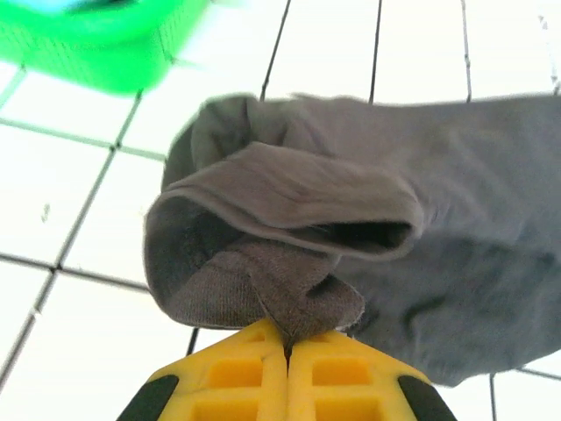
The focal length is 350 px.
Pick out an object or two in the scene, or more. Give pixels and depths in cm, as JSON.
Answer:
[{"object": "dark cloth", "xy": [289, 298], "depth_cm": 8.4}]

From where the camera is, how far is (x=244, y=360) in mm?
71

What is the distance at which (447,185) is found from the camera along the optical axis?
0.867 feet

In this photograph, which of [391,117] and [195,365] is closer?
[195,365]

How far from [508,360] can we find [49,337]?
29.6 cm

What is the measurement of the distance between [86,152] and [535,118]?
389mm

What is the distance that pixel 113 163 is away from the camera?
0.861ft

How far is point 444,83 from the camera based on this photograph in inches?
13.59

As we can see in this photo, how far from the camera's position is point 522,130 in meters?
0.31

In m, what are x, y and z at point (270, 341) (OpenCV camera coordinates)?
(-0.002, 0.029, 0.078)

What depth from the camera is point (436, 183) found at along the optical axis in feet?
0.86

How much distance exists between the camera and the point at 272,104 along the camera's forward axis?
0.28 metres

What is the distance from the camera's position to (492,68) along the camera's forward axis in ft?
1.19

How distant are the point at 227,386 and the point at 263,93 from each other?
278 mm

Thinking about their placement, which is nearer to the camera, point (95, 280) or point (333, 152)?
point (95, 280)

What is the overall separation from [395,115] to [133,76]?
220mm

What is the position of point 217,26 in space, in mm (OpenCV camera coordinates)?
(-60, -183, 339)

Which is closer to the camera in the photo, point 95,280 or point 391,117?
point 95,280
